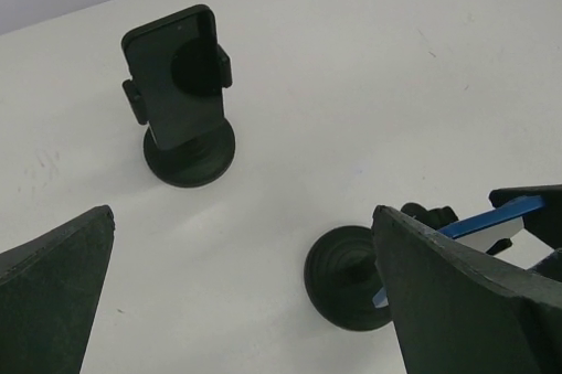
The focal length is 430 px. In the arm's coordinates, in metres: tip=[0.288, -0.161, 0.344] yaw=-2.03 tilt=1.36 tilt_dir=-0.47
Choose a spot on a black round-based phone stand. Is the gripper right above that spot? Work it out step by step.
Black round-based phone stand: at (341, 277)
Going straight down, the gripper lands at: (236, 331)
Offset right in the image ≈ 0.111 m
Offset up in the image ≈ 0.053 m
Image right, in the arm's axes = (cos(yaw), sin(yaw)) = (cos(-2.03), sin(-2.03)) = (-0.443, -0.896)
Image up, in the arm's axes = (-sin(yaw), cos(yaw)) = (0.896, -0.443)
Move = offset right × image right + offset up × image up = 0.111 × (-0.443, -0.896) + 0.053 × (0.896, -0.443) = (-0.002, -0.123) m
Goal = tip + move = (0.288, -0.161) + (-0.002, -0.123) = (0.286, -0.284) m
Distance to move = √((-0.002)² + (-0.123)²) = 0.123 m
Lined up (within 0.02 m)? 0.123 ≥ 0.02, so no
